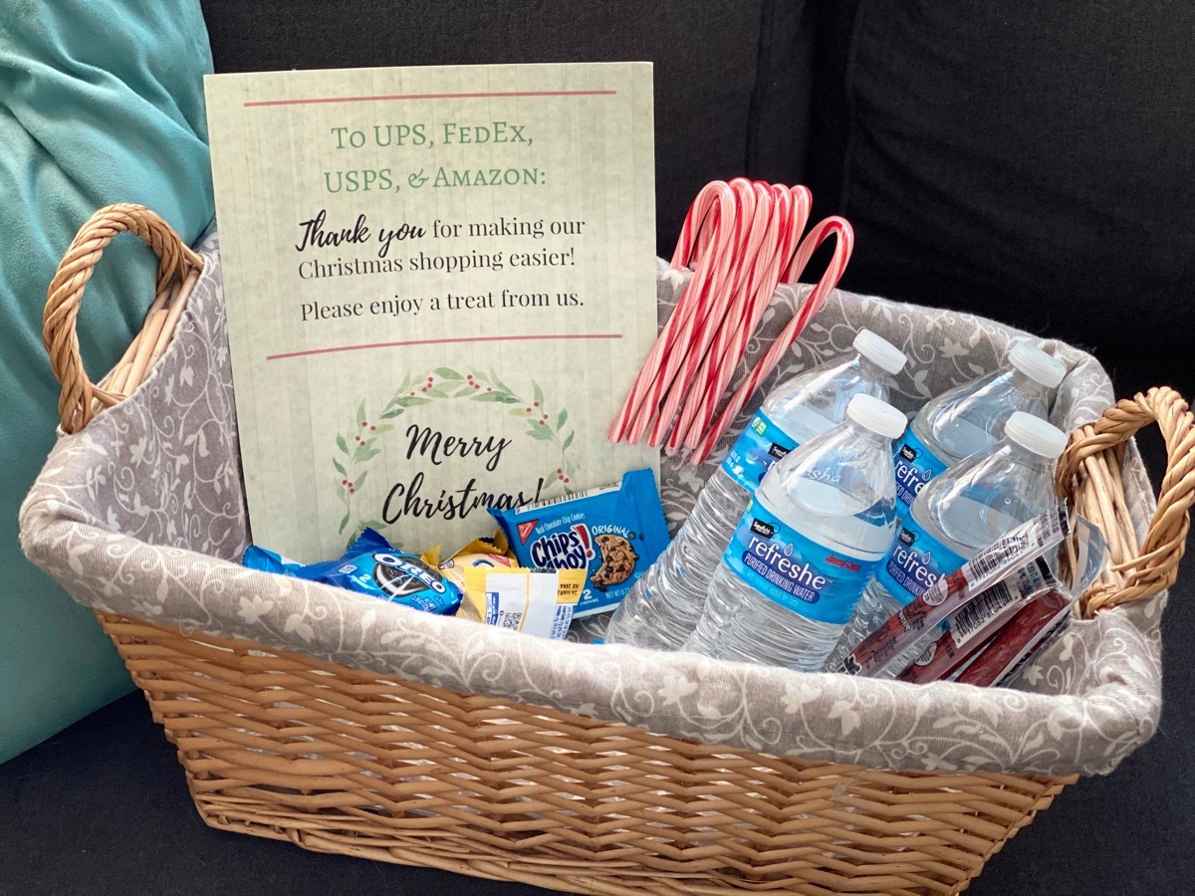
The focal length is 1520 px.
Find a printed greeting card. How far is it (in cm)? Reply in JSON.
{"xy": [431, 289], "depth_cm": 70.6}
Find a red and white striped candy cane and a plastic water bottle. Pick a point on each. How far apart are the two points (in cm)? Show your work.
Red and white striped candy cane: at (719, 300), depth ≈ 71.5 cm
Plastic water bottle: at (737, 483), depth ≈ 68.3 cm
Gap in the image plane ≈ 8.5 cm
Depth gap = 71.5 - 68.3 = 3.2 cm
Total distance = √(gap in the image plane² + depth gap²) = √(8.5² + 3.2²) = 9.1 cm
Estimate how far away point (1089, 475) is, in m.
0.622
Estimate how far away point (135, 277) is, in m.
0.665
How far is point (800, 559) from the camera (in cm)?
59.1
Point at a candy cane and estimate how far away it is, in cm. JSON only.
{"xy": [751, 316], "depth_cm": 71.9}
